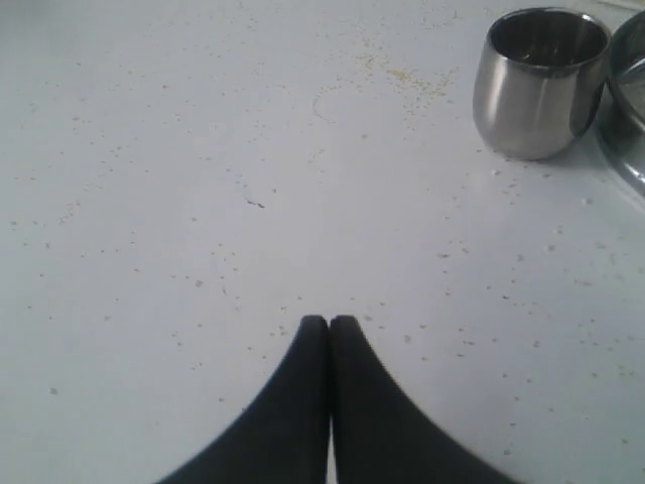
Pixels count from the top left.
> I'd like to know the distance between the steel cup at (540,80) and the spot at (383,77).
Approx. 156 millimeters.
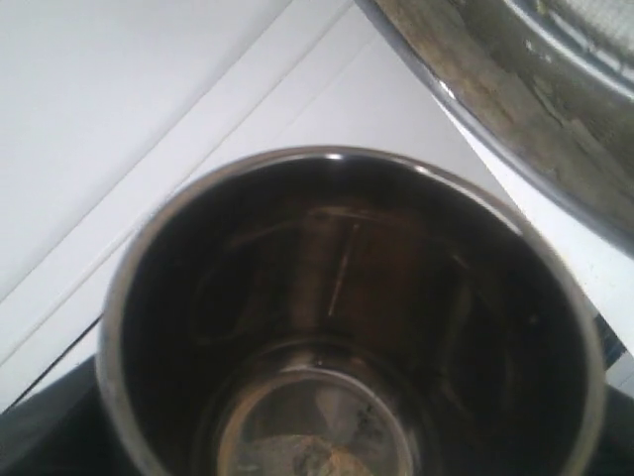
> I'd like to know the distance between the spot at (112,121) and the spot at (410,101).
Approx. 442 millimeters.
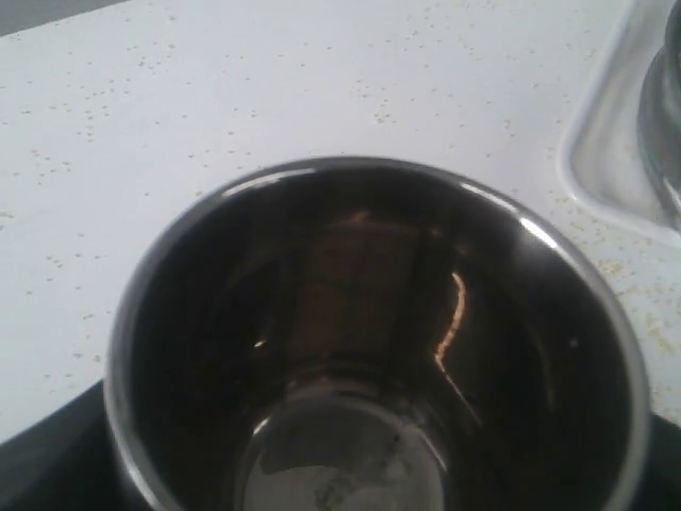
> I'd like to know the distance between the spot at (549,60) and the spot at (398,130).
Approx. 98 millimeters.
